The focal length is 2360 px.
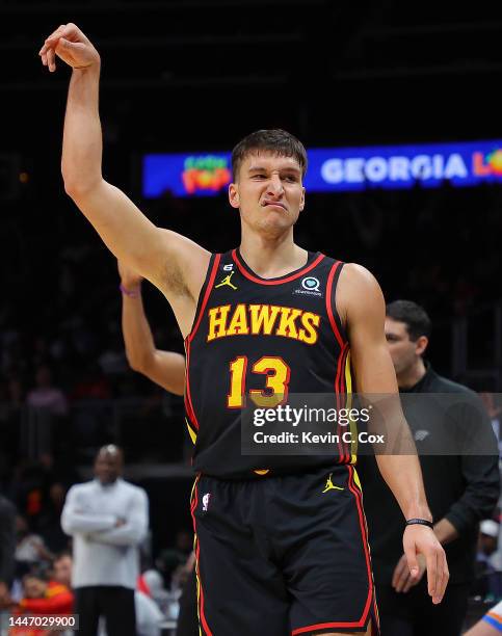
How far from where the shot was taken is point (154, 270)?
7816mm

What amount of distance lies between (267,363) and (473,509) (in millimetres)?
3075

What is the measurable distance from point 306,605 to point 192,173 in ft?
100.0

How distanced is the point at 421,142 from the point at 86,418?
10790mm

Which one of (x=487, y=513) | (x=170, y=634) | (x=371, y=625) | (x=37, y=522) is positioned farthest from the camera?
(x=37, y=522)

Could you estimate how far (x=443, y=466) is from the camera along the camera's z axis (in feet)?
34.3

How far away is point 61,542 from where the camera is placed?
24.7m

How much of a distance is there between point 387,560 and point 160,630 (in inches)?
322

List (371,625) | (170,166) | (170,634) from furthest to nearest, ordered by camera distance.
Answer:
(170,166) → (170,634) → (371,625)

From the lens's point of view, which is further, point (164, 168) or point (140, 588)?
point (164, 168)

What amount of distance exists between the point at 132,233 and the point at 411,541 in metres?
1.41

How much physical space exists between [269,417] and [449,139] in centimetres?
2917

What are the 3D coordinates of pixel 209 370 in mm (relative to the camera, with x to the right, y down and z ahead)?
(-130, 164, 7363)

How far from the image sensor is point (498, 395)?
14.8 metres

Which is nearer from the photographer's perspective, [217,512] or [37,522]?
[217,512]

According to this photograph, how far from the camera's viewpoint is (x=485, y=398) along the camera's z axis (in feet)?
44.4

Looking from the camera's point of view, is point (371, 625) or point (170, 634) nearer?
point (371, 625)

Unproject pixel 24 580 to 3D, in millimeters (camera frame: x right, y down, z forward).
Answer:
(-1790, 2073, 18672)

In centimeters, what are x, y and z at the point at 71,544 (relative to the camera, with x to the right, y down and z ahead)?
(-177, 222, 2322)

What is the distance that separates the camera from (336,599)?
680cm

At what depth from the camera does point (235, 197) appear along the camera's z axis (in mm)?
7980

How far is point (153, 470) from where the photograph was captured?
84.6ft

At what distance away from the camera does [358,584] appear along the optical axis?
22.7ft
